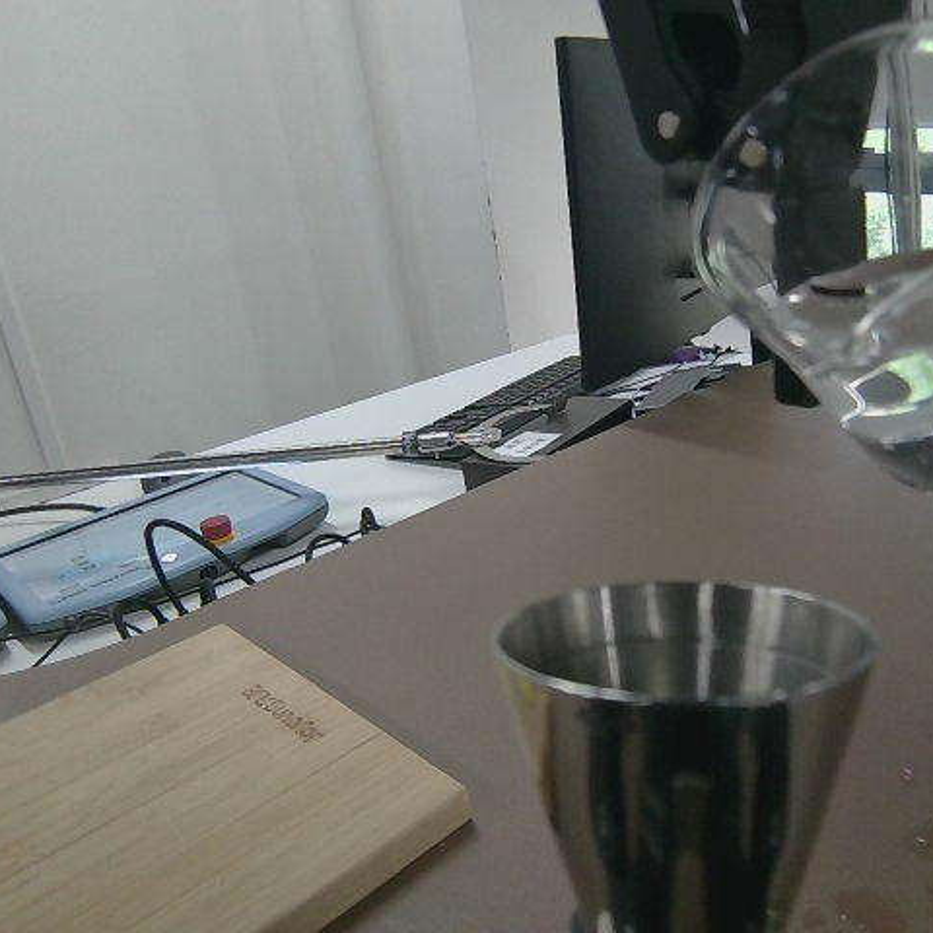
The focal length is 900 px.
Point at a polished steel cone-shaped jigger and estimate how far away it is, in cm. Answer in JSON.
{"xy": [687, 710], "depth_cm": 13.5}
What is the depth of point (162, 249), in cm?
238.0
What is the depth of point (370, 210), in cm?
247.4
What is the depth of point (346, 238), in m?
2.565
